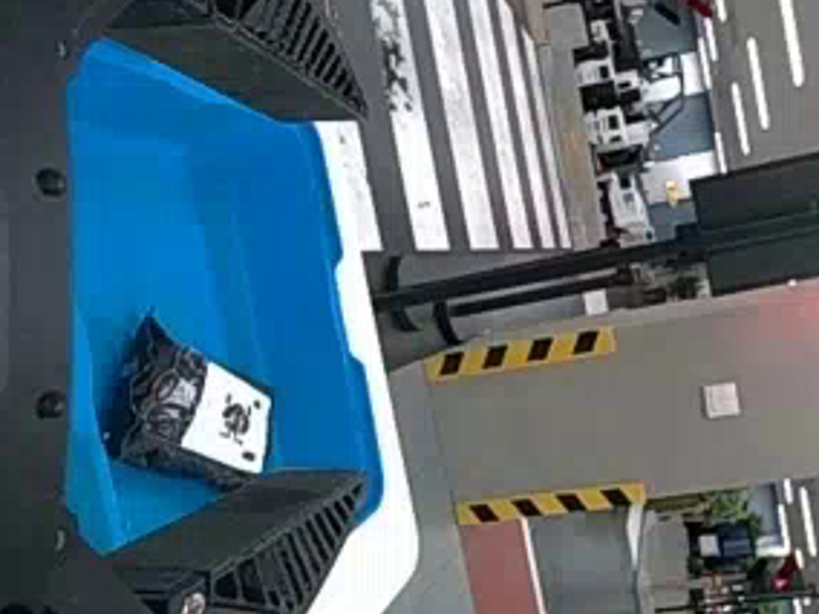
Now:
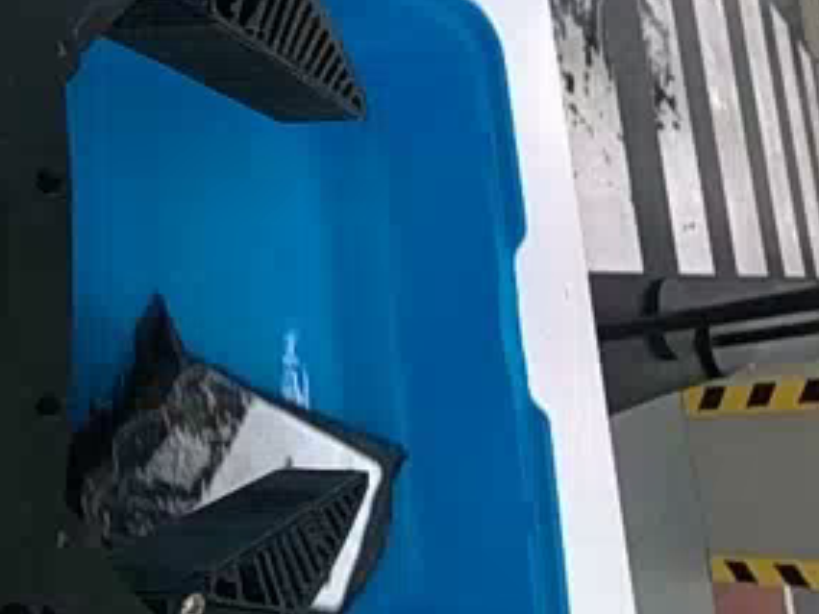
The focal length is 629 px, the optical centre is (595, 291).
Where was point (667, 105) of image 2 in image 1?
[399, 86]
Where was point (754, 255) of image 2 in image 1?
[485, 230]
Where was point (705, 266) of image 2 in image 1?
[440, 242]
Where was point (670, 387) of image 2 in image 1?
[412, 357]
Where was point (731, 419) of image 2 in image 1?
[470, 380]
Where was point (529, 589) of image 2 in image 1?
[359, 463]
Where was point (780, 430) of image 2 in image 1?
[512, 386]
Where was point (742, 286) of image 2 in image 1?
[476, 260]
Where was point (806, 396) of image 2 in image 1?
[533, 354]
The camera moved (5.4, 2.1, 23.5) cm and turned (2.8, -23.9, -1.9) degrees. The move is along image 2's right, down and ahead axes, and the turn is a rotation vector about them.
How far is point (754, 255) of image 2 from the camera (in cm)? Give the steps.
Match in image 1: (485, 230)
Lens distortion: small
Without the rotation = (485, 230) rotated by (-2.8, 23.9, 1.9) degrees = (753, 261)
Shift in y = 261 - 255 = 6 px, too small to triangulate
Depth ≈ 344.9 cm
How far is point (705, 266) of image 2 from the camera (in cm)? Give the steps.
Match in image 1: (440, 242)
Lens distortion: small
Without the rotation = (440, 242) rotated by (-2.8, 23.9, 1.9) degrees = (708, 273)
Shift in y = 273 - 266 = 7 px, too small to triangulate
Depth ≈ 283.0 cm
